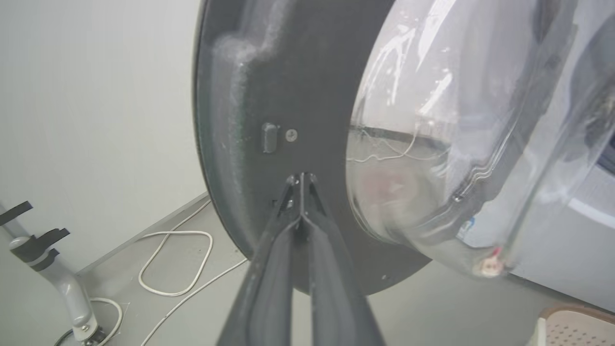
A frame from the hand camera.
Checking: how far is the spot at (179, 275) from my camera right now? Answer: 679 mm.
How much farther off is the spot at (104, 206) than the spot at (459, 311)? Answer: 178 mm.
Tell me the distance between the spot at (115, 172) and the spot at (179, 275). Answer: 359 mm.
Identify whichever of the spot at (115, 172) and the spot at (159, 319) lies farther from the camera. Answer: The spot at (115, 172).
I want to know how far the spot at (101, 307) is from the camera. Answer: 617 mm.
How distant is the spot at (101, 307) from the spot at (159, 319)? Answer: 198 mm.
